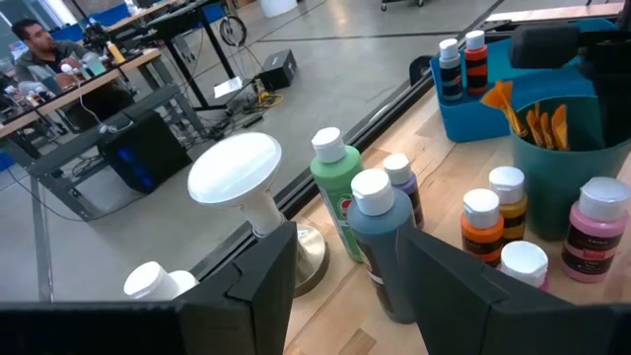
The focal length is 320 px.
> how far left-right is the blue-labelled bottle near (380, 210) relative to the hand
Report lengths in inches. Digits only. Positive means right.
1.3
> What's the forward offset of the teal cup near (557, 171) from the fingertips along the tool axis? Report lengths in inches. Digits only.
5.6
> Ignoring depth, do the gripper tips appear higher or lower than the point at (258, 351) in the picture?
higher
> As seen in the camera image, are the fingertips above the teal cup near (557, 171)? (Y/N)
N
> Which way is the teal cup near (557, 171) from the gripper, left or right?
right
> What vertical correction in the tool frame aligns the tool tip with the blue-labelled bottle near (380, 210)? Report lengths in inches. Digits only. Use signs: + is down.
1.6
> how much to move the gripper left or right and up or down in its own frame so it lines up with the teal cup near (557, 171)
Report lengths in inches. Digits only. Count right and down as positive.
[7.0, 0.9]
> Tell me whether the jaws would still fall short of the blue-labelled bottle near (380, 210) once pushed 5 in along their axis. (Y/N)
N
